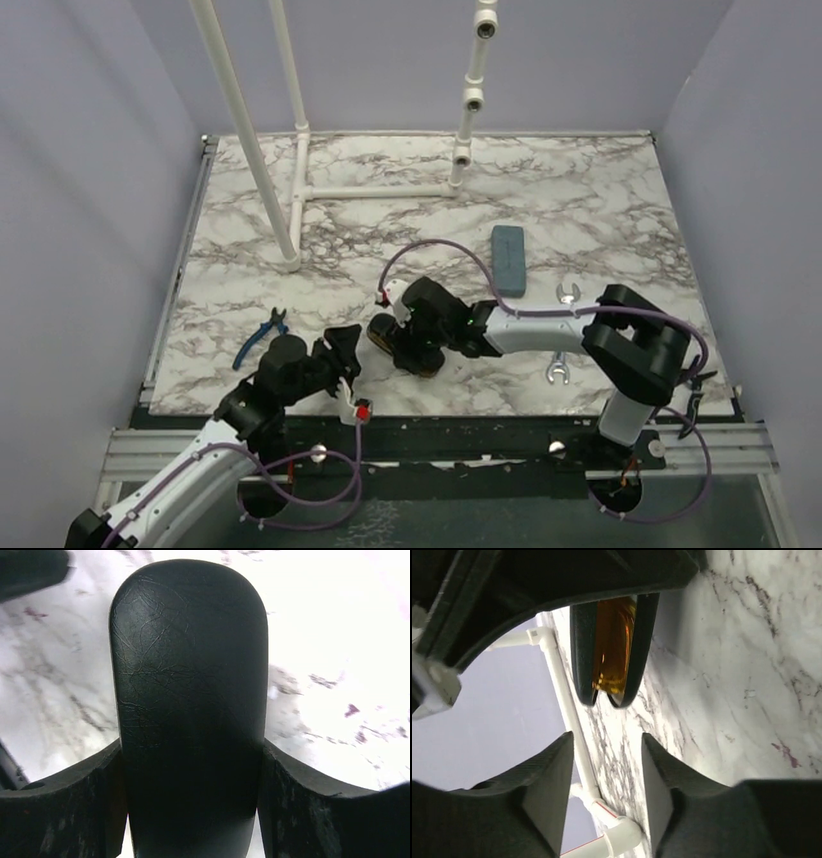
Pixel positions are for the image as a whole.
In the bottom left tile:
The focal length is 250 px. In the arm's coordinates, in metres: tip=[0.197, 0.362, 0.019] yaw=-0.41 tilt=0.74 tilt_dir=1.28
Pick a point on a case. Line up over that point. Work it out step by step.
Case: pixel (189, 678)
Where the gripper would land: (197, 738)
Error right in the image: about 0.007 m, after correcting for the viewing angle (in raw pixels, the point is left of the landing spot)
Error up in the image: about 0.037 m
Image right, in the arm's axes = (cos(yaw), sin(yaw)) = (cos(-0.41), sin(-0.41)) = (0.917, -0.399)
Image up, in the arm's axes = (-sin(yaw), cos(yaw)) = (0.399, 0.917)
Move = error right * image right + error up * image up = 0.007 * (0.917, -0.399) + 0.037 * (0.399, 0.917) = (0.021, 0.031) m
New position = tip + move = (0.197, 0.362) + (0.021, 0.031) = (0.218, 0.393) m
Distance to move = sqrt(0.021^2 + 0.031^2) = 0.037 m
Already lined up (within 0.02 m)? 0.037 >= 0.02, so no
